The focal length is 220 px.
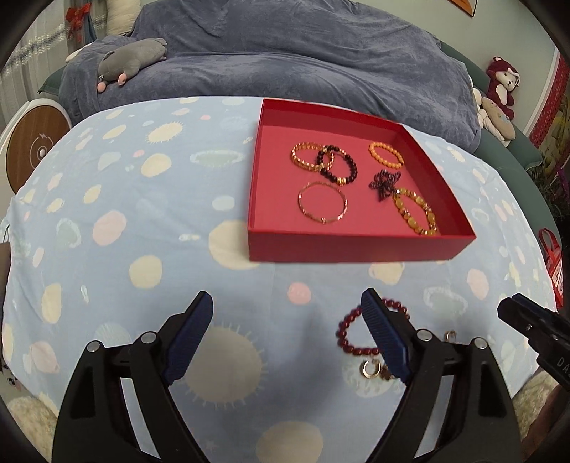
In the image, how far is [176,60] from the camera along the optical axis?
0.77m

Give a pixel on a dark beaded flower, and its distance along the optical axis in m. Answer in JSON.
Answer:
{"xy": [385, 183], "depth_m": 0.260}

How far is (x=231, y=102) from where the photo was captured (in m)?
0.37

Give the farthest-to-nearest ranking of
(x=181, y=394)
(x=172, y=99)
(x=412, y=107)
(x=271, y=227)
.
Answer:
(x=412, y=107)
(x=172, y=99)
(x=271, y=227)
(x=181, y=394)

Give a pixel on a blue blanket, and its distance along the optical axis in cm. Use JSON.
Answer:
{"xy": [285, 53], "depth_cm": 85.5}

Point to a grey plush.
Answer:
(131, 62)

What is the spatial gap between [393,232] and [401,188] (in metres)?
0.08

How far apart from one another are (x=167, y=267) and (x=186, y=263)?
1.9 cm

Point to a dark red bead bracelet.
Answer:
(347, 337)

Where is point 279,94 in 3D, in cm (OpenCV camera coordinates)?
(-2.2, -52.2, 71.8)

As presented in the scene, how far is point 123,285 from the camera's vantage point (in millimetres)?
154

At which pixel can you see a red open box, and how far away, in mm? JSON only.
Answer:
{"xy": [356, 245], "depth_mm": 168}

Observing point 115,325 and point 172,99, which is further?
point 172,99

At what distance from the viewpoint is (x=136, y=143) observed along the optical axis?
10.75 inches

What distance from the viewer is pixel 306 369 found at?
141mm

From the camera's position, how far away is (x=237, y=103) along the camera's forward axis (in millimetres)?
373

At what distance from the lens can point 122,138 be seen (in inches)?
11.04

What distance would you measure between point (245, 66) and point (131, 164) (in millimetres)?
737

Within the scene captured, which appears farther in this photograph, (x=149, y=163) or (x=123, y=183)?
(x=149, y=163)

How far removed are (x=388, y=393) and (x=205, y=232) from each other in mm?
220

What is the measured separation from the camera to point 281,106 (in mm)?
294

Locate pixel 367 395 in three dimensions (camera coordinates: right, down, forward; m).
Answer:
(0.066, 0.131, 0.130)
